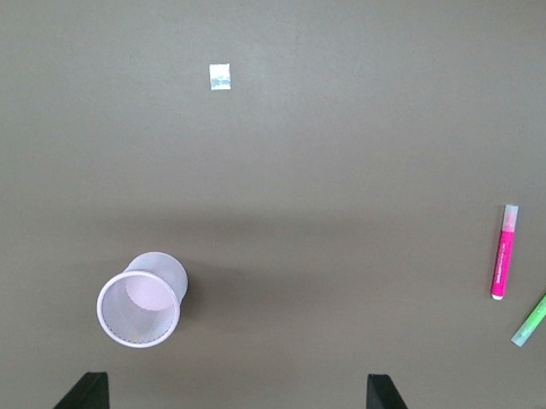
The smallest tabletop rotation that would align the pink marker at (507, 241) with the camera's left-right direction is 86 deg.
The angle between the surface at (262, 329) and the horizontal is 0 deg.
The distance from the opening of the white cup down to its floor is 9 cm.
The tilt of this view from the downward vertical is 10 deg.
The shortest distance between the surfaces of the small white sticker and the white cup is 21 cm.
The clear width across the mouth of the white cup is 8 cm.
